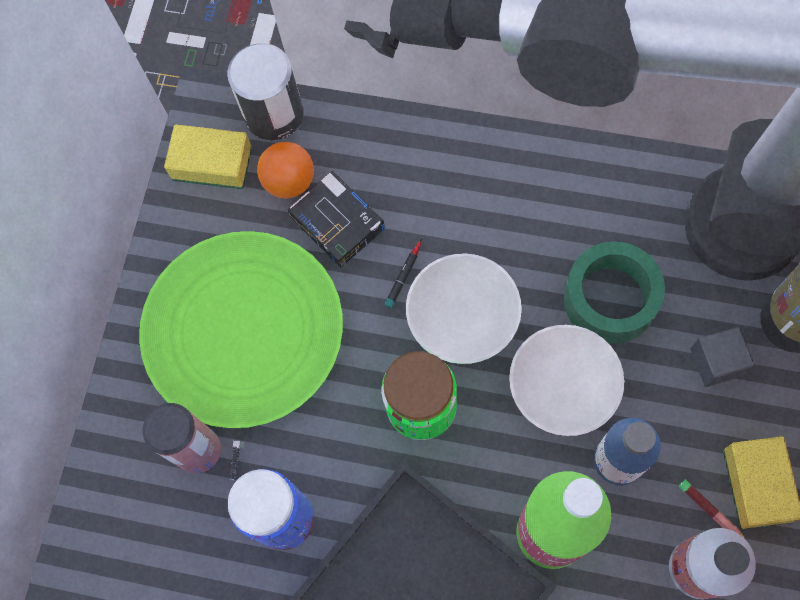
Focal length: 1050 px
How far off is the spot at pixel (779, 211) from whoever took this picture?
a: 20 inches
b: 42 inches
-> b
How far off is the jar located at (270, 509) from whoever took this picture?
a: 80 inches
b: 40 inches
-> b
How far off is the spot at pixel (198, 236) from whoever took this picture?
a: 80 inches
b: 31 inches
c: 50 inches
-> c
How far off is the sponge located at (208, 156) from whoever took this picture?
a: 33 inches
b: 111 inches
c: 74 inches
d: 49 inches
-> d
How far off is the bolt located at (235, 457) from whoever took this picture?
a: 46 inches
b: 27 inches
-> a
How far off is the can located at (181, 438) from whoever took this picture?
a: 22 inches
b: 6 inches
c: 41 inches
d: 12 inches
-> c
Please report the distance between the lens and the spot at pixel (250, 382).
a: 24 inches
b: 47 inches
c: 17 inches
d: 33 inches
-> b
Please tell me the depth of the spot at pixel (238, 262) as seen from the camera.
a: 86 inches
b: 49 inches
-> b
